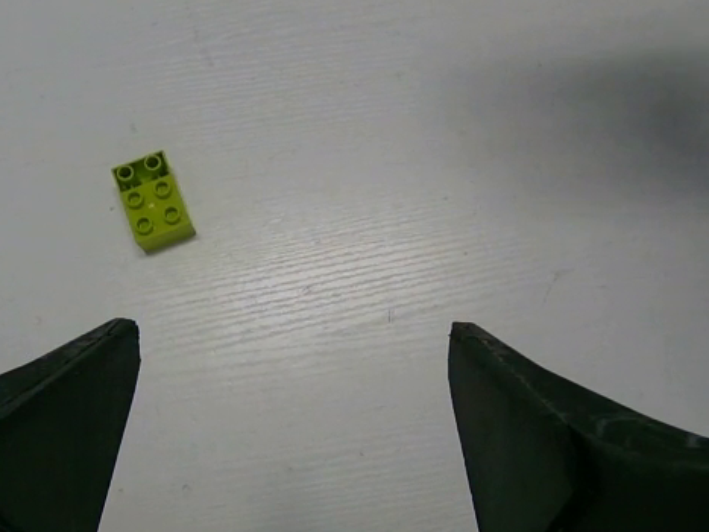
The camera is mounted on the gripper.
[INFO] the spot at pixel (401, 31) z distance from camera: 38.2 cm.
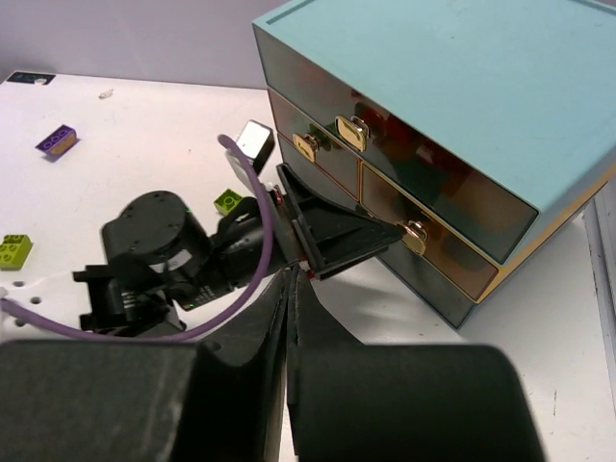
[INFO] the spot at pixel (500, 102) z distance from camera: 28.5 cm.
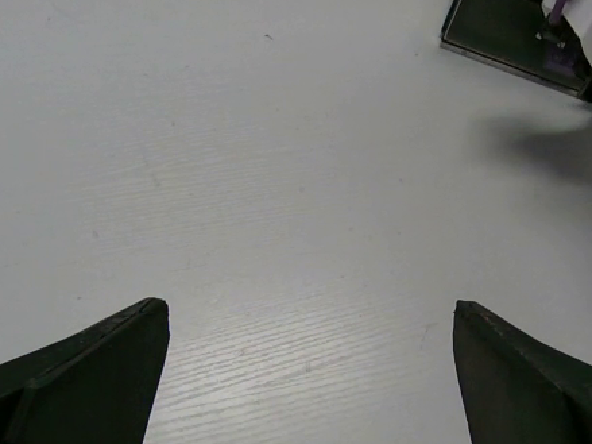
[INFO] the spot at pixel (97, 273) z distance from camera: 39.8 cm.
